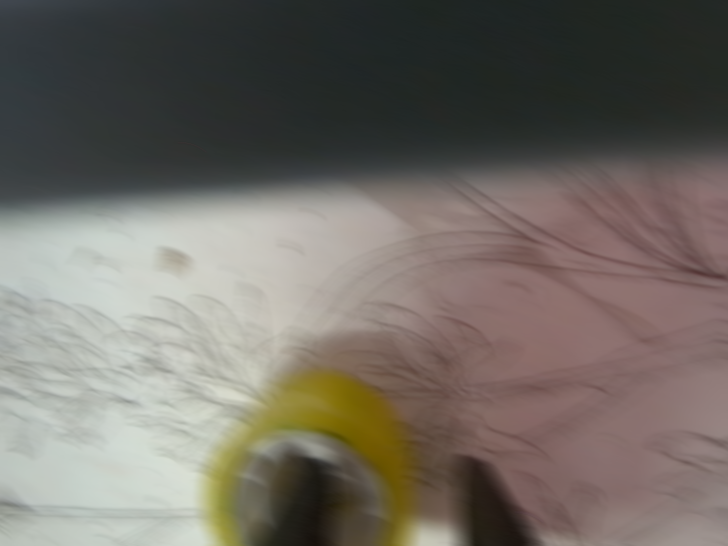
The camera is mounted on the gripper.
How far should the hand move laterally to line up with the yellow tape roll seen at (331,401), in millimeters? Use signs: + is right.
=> -16
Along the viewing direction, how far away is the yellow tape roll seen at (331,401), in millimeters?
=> 90
